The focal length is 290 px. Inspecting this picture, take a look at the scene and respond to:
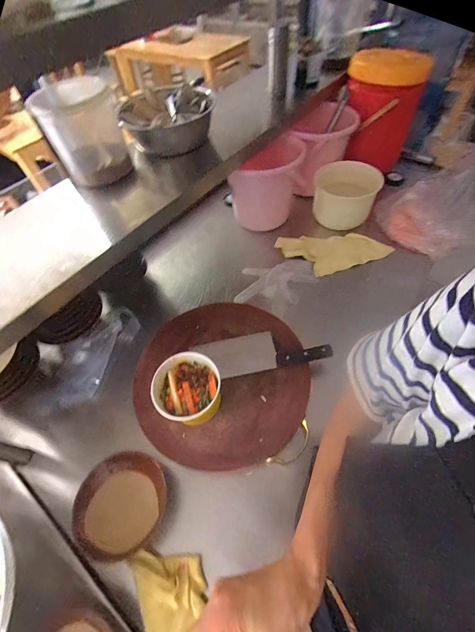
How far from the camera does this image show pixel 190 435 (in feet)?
1.894

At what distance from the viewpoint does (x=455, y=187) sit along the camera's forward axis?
0.898 metres

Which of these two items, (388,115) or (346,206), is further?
(388,115)

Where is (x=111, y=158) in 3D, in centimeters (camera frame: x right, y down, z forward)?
(-27.8, -34.7, 64.0)

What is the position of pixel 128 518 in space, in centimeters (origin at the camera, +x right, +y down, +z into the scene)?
(-20.0, 37.1, 53.1)

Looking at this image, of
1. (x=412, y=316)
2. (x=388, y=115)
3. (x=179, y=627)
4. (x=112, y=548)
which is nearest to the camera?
(x=412, y=316)

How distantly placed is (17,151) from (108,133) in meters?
1.573

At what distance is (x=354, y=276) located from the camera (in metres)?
0.876

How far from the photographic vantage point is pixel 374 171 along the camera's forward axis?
3.131ft

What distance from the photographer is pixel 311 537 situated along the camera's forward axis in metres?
0.271

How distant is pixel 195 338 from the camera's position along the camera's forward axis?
0.707m

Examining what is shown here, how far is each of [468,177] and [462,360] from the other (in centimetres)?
100.2

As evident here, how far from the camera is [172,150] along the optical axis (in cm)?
72.4

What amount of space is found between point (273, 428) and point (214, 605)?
357 millimetres

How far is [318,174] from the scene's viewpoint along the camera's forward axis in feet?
3.362

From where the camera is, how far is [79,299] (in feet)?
2.546

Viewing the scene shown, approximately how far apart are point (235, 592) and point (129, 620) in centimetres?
38.4

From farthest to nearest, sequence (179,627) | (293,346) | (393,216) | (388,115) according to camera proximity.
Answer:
(388,115), (393,216), (293,346), (179,627)

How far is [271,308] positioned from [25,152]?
1939 millimetres

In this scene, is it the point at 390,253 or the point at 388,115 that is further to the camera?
the point at 388,115

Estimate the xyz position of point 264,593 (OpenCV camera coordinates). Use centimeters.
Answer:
(2.3, 23.4, 24.5)

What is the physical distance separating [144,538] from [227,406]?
0.865 ft

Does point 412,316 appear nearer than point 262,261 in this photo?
Yes
